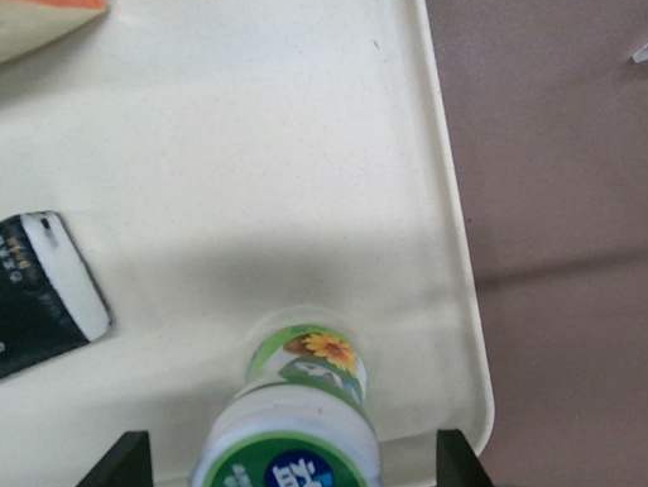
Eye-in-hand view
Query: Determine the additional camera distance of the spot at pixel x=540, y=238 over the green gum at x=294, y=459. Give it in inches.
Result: 2.9 inches
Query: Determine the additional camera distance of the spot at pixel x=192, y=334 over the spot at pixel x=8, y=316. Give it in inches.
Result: 1.1 inches
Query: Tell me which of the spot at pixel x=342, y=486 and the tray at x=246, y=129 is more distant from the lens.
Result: the tray at x=246, y=129
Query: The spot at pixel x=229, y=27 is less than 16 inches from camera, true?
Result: yes
